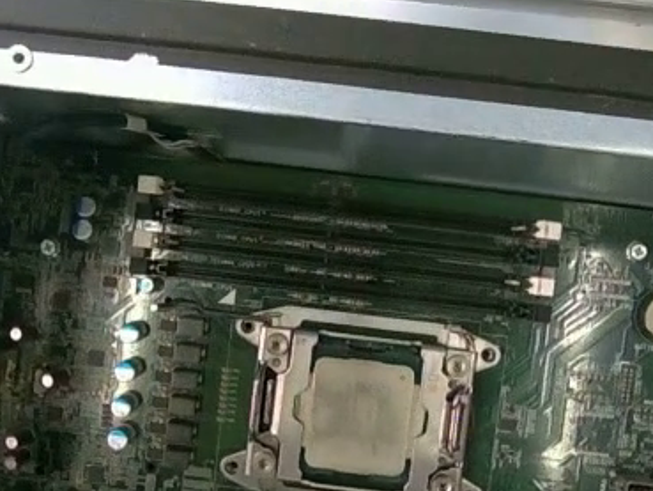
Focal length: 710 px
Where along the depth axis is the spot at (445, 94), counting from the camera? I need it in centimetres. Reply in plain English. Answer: Around 12.6 cm.
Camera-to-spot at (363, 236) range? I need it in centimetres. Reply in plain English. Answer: I'd estimate 27.3 cm.
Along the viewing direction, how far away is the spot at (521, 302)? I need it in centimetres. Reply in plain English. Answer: It's about 26.5 cm away.
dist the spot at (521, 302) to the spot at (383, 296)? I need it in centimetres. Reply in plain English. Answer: Somewhere around 5.1 cm.
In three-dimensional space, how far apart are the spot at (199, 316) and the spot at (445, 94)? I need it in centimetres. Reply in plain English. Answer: Approximately 17.0 cm.
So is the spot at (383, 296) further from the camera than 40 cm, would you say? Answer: Nope.
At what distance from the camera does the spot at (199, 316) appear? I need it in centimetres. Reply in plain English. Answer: Roughly 27.1 cm.
